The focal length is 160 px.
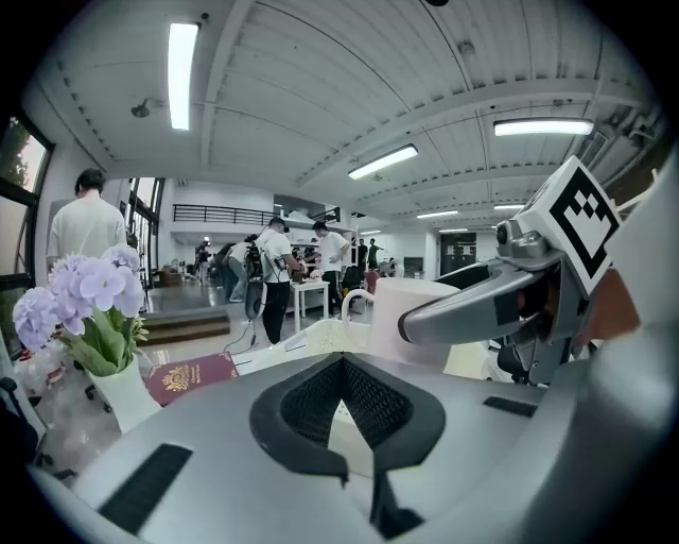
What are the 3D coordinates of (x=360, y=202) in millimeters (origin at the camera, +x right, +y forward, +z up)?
(585, 4193, 2033)

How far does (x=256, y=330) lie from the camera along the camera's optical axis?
2.205m

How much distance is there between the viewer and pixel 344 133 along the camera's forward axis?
1.791 meters

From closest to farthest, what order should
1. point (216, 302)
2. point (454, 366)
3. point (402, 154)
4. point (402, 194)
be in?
point (454, 366) → point (402, 154) → point (216, 302) → point (402, 194)

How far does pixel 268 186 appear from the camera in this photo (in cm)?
288.3

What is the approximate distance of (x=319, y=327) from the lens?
37.1 centimetres

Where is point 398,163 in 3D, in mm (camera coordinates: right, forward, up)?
(1039, 2381, 1976)

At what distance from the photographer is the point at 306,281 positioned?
7.650ft

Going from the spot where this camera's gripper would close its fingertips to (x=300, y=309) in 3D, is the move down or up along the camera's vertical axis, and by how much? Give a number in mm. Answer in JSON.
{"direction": "down", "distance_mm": 568}

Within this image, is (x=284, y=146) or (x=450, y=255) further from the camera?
(x=450, y=255)

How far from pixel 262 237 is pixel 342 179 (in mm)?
2282

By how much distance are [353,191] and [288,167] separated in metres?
1.685

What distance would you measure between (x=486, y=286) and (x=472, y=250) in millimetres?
5883

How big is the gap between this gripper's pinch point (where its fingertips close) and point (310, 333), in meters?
0.253

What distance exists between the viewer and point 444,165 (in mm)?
2235

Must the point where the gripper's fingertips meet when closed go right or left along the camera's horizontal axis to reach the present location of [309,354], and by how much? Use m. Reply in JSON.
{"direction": "left", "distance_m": 0.073}

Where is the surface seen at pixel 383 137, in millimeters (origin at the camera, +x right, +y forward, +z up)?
(574, 1654, 1784)

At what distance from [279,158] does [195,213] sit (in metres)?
3.781

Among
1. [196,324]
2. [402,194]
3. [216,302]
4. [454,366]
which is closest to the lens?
[454,366]

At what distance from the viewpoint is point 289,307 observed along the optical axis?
2.719 metres

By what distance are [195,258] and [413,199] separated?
6.573m

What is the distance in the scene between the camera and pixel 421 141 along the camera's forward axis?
1.768 meters

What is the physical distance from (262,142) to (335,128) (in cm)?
110.6

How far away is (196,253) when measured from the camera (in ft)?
13.126

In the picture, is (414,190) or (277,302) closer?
(277,302)

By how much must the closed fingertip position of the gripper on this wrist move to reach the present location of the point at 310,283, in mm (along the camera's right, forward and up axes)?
(-415, 2135, -53)

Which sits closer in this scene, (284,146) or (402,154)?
(402,154)
